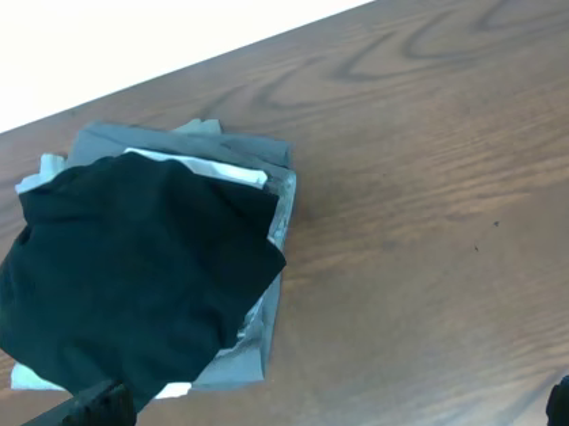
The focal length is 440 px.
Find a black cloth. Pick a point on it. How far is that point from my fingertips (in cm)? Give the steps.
Where the fingertips would meet: at (338, 400), depth ≈ 9.5 cm
Black cloth: at (141, 265), depth ≈ 32.5 cm
Ahead = object depth - fingertip depth = 32.5 - 9.5 = 23.0 cm
Right of the fingertips ≈ -14.8 cm
Down from the fingertips ≈ -1.8 cm
Total distance = √(ahead² + right² + down²) = √(23.0² + (-14.8)² + (-1.8)²) = 27.4 cm
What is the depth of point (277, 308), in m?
0.481
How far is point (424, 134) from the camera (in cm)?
53.9
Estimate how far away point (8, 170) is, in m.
0.571
